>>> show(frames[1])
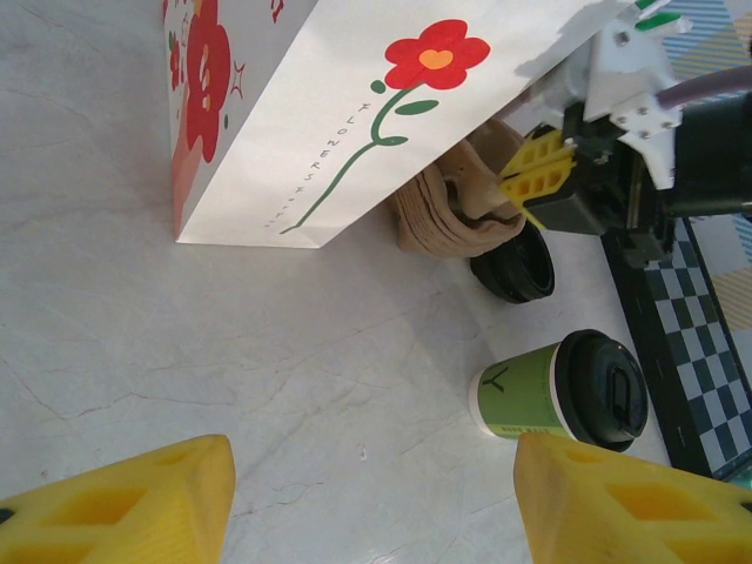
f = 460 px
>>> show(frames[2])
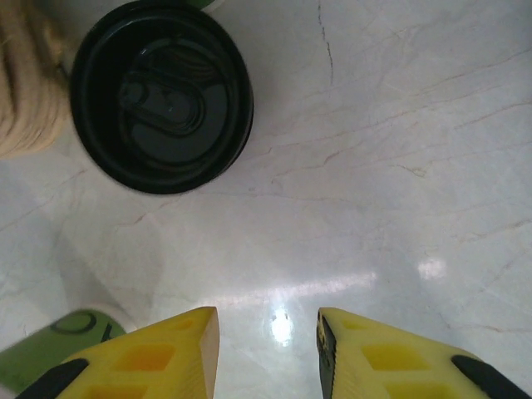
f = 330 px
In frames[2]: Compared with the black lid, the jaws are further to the right in the image.
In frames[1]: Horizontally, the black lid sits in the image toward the right.
